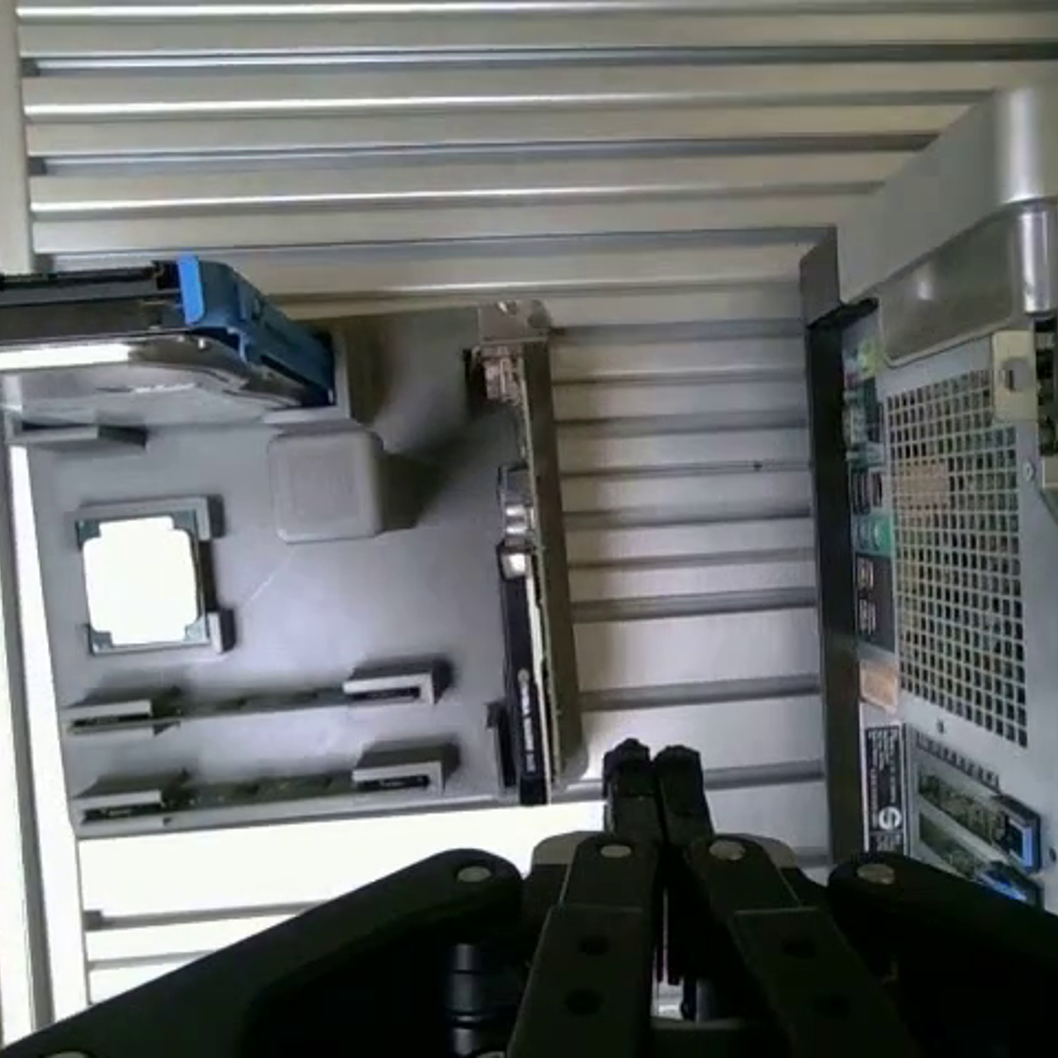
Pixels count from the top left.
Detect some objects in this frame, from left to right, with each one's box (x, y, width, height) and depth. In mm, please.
green circuit board: [917, 816, 68, 63], 323 mm
green circuit board: [917, 767, 88, 82], 284 mm

